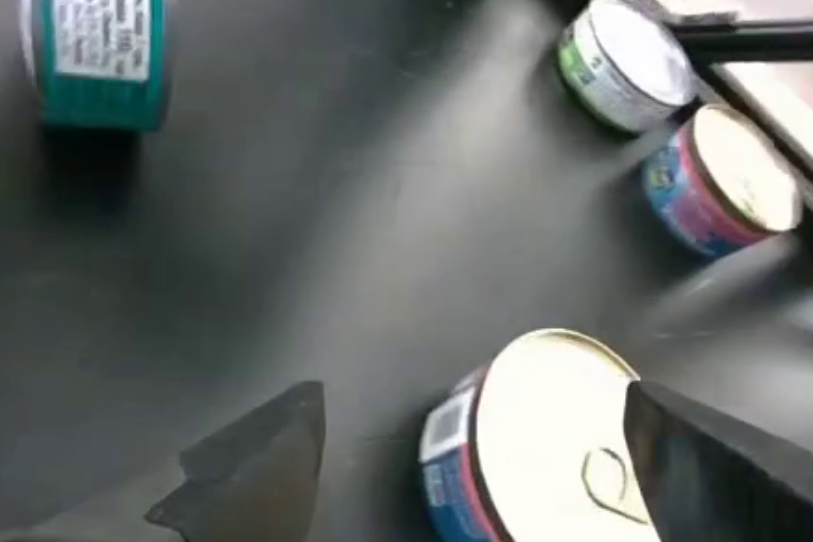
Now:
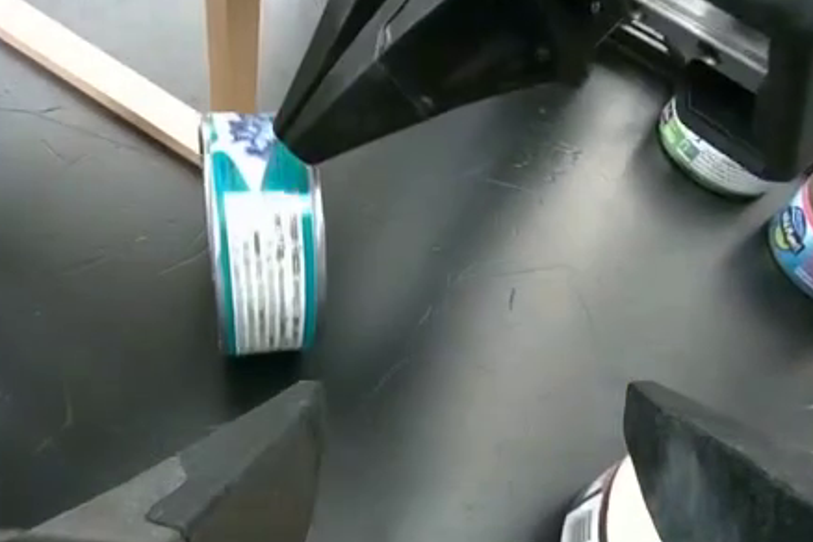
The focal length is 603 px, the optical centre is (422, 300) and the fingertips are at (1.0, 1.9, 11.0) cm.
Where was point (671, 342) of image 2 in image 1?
[547, 262]
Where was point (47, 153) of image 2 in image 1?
out of view
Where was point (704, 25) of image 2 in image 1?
out of view
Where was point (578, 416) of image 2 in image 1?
[452, 318]
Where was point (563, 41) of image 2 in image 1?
out of view
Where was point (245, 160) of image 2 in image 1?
out of view
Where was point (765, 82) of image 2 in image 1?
out of view
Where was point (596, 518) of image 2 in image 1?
[466, 412]
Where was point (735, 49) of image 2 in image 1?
out of view
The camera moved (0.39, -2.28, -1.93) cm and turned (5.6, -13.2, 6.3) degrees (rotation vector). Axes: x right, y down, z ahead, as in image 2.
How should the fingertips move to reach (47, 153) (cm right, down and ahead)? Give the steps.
Same point in image 1: out of view, so can't triangulate
Estimated depth ≈ 26.0 cm
Right of the camera ≈ -16.4 cm
Down from the camera ≈ -6.4 cm
From the fingertips = (right, down, depth) - fingertips = (-16.4, -6.4, 26.0) - (1.0, 1.9, 11.0) = (-17.4, -8.3, 15.0) cm
If I closed now, would that point be between the fingertips? no
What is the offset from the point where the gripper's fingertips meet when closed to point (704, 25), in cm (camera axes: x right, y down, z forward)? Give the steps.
Same point in image 1: out of view, so can't triangulate
Estimated depth ≈ 12.8 cm
Right of the camera = (x - centre x) * depth / focal length = (704 - 422) * 12.8 / 603 = 6.0 cm
Down from the camera = (y - centre y) * depth / focal length = (25 - 300) * 12.8 / 603 = -5.8 cm
From the fingertips = (right, down, depth) - fingertips = (6.0, -5.8, 12.8) - (1.0, 1.9, 11.0) = (5.0, -7.7, 1.8) cm
If I closed now, would that point be between the fingertips? no
